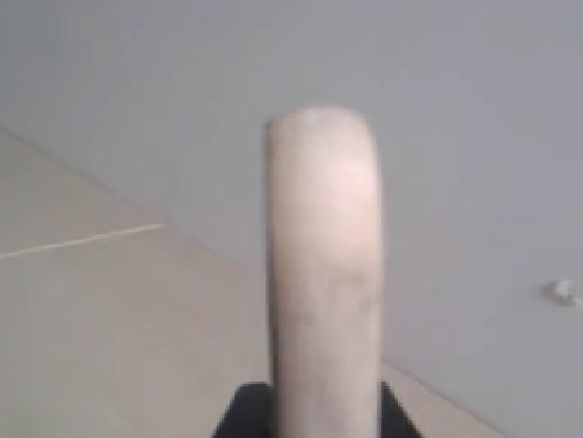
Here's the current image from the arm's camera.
Question: Check the photo: how much farther is the spot at pixel (520, 281) than the pale handle at (324, 332)?
Answer: 18.7 inches

Question: Tell me which of the spot at pixel (87, 348) and the spot at pixel (20, 285) sits nearer to the lens.
Answer: the spot at pixel (87, 348)

Question: Check if the spot at pixel (160, 362) is closer to camera than the spot at pixel (2, 5). Write 1 for yes and 0 for no.
Answer: 1

Question: What's the range from the camera to the spot at pixel (141, 417)?
Answer: 23.2 inches

